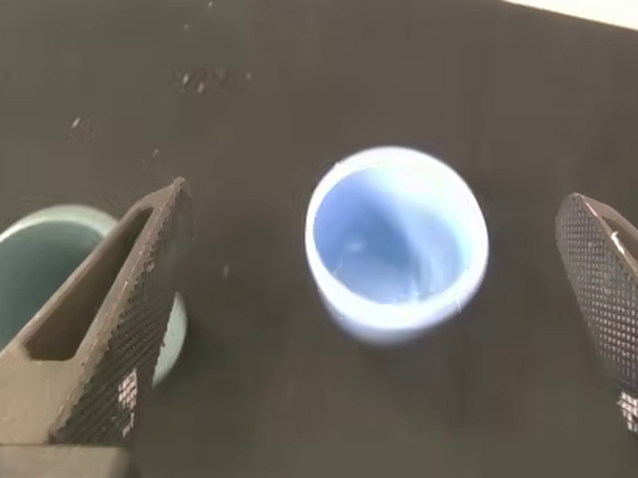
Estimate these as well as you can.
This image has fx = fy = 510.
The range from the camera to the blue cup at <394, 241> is 0.300 m.
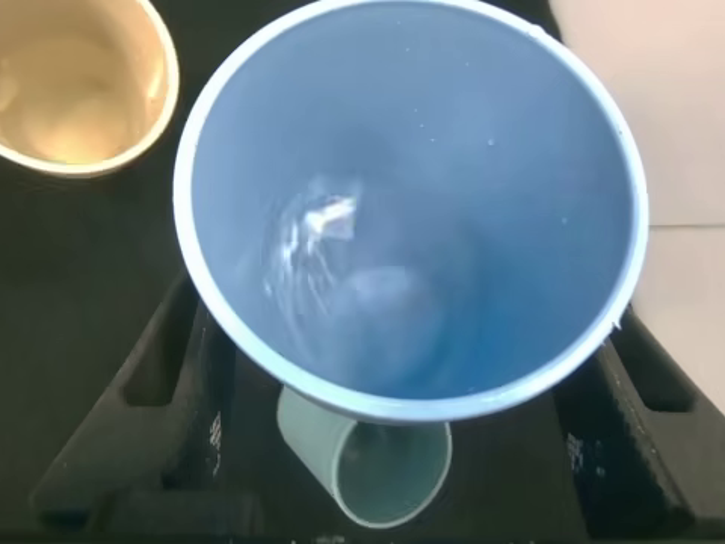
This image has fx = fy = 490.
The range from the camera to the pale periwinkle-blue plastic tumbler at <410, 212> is 0.134 m.
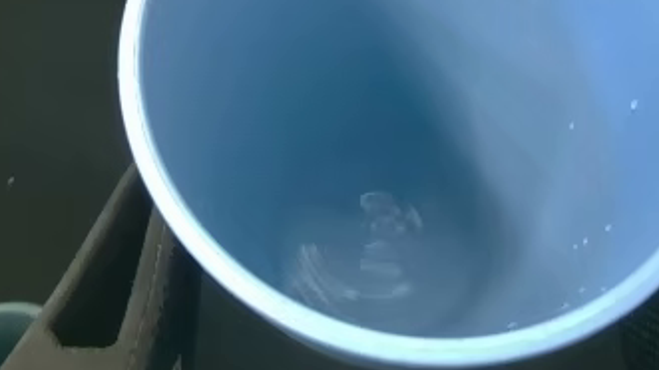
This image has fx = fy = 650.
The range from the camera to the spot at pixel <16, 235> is 0.405 m.
